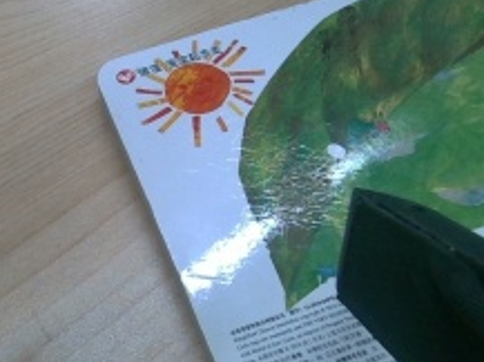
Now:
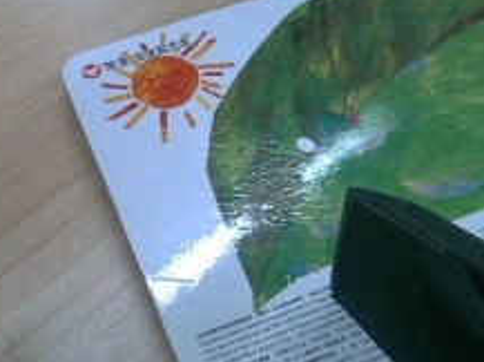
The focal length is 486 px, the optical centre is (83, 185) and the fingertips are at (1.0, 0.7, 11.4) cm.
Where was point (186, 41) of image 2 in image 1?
[217, 49]
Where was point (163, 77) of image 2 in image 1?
[196, 83]
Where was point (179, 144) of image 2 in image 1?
[211, 148]
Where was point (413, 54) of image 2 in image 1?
[442, 65]
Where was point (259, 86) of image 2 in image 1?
[290, 93]
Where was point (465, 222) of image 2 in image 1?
out of view
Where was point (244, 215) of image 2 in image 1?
[275, 217]
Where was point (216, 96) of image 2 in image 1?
[247, 102]
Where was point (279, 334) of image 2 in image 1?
[311, 332]
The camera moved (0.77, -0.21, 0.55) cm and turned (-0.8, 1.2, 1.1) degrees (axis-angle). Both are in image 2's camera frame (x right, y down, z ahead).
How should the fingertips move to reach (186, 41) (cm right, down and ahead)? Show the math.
In image 1: (217, 49)
Lens distortion: small
Corrected for the turn = (217, 49) rotated by (0.8, -1.2, -1.1) degrees = (204, 40)
Disparity in x = 204 − 186 = 18 px
Pixels from centre = 204 − 83 = 121 px
Depth = (focal length × move right − pixels from centre × move ahead) ÷ disparity = (486 × 0.77 − 121 × 0.55) ÷ 18 = (374.22 − 66.55) ÷ 18 = 307.67 ÷ 18 = 17.1 cm
Right of the camera = (x − centre x) × depth ÷ focal length = (186 − 83) × 17.1 ÷ 486 = 3.6 cm
Down from the camera = (y − centre y) × depth ÷ focal length = (41 − 185) × 17.1 ÷ 486 = -5.1 cm
From the fingertips = (right, down, depth) − fingertips = (3.6, -5.1, 17.1) − (1.0, 0.7, 11.4) = (2.6, -5.8, 5.7) cm
Would the fingertips close on that exact spot? no
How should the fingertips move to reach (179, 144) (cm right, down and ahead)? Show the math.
In image 1: (211, 148)
Lens distortion: small
Corrected for the turn = (211, 148) rotated by (0.8, -1.2, -1.1) degrees = (200, 139)
Disparity in x = 200 − 179 = 21 px
Pixels from centre = 200 − 83 = 117 px
Depth = (focal length × move right − pixels from centre × move ahead) ÷ disparity = (486 × 0.77 − 117 × 0.55) ÷ 21 = (374.22 − 64.35) ÷ 21 = 309.87 ÷ 21 = 14.8 cm
Right of the camera = (x − centre x) × depth ÷ focal length = (179 − 83) × 14.8 ÷ 486 = 2.9 cm
Down from the camera = (y − centre y) × depth ÷ focal length = (144 − 185) × 14.8 ÷ 486 = -1.2 cm
From the fingertips = (right, down, depth) − fingertips = (2.9, -1.2, 14.8) − (1.0, 0.7, 11.4) = (1.9, -1.9, 3.4) cm
Would the fingertips close on that exact spot? no
